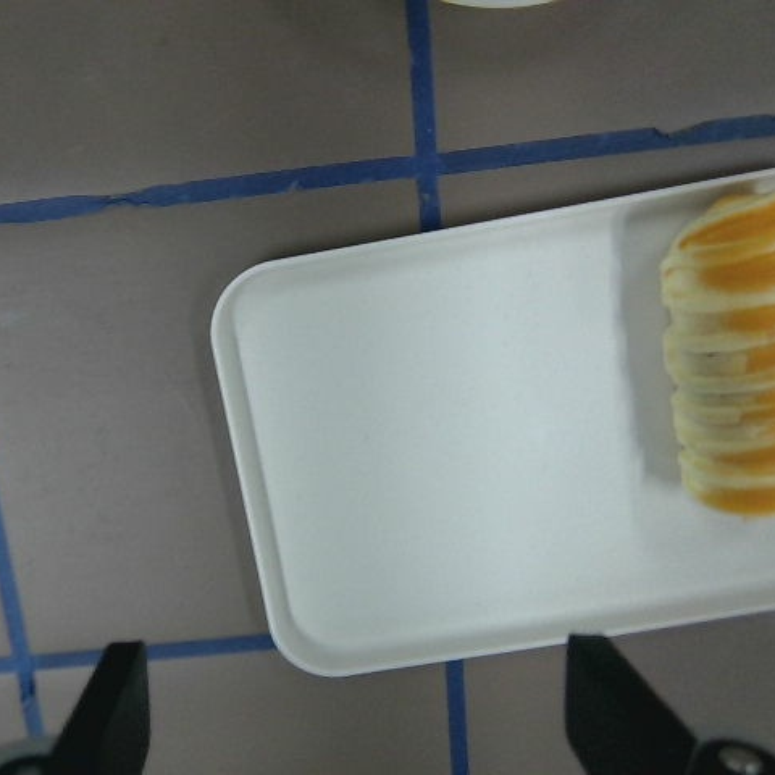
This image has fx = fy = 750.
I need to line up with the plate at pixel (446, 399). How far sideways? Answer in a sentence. Lining my fingers up with the plate takes a sideways move of 2.4 in to the right.
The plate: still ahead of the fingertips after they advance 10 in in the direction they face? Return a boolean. False
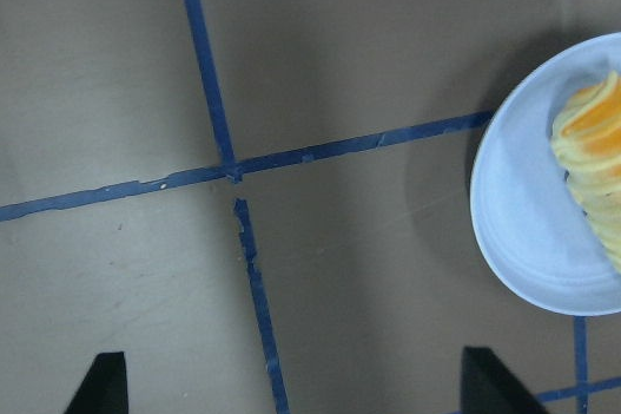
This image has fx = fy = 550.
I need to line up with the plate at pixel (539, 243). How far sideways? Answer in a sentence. Lining my fingers up with the plate at pixel (539, 243) takes a sideways move of 7.9 in to the right.
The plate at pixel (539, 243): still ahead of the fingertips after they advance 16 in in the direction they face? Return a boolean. False
